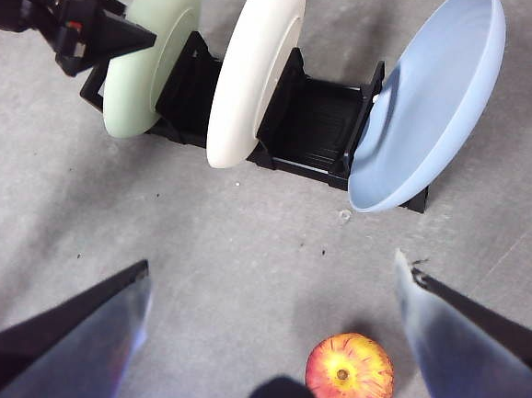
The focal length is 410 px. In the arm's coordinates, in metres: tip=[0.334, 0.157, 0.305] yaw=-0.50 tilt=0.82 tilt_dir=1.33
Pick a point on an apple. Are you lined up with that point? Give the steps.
Apple: at (351, 373)
Spot straight below the gripper: (347, 336)
Offset right in the picture ≈ 0.001 m
Offset up in the picture ≈ -0.028 m
Picture right, in the arm's axes = (cos(yaw), sin(yaw)) = (cos(-0.50), sin(-0.50)) = (0.878, -0.479)
Picture up, in the arm's axes = (-sin(yaw), cos(yaw)) = (0.479, 0.878)
Move = offset right × picture right + offset up × picture up = 0.001 × (0.878, -0.479) + (-0.028) × (0.479, 0.878) = (-0.013, -0.025) m
New position = tip + move = (0.334, 0.157) + (-0.013, -0.025) = (0.321, 0.132) m
Distance to move = √((-0.013)² + (-0.025)²) = 0.028 m
Lined up (within 0.02 m)? 0.028 ≥ 0.02, so no
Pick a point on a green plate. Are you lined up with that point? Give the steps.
Green plate: at (150, 55)
Spot straight below the gripper: (347, 336)
Offset right in the picture ≈ -0.162 m
Offset up in the picture ≈ 0.247 m
Picture right, in the arm's axes = (cos(yaw), sin(yaw)) = (cos(-0.50), sin(-0.50)) = (0.878, -0.479)
Picture up, in the arm's axes = (-sin(yaw), cos(yaw)) = (0.479, 0.878)
Move = offset right × picture right + offset up × picture up = -0.162 × (0.878, -0.479) + 0.247 × (0.479, 0.878) = (-0.024, 0.294) m
New position = tip + move = (0.334, 0.157) + (-0.024, 0.294) = (0.310, 0.451) m
Distance to move = √((-0.024)² + 0.294²) = 0.295 m
Lined up (within 0.02 m)? 0.295 ≥ 0.02, so no
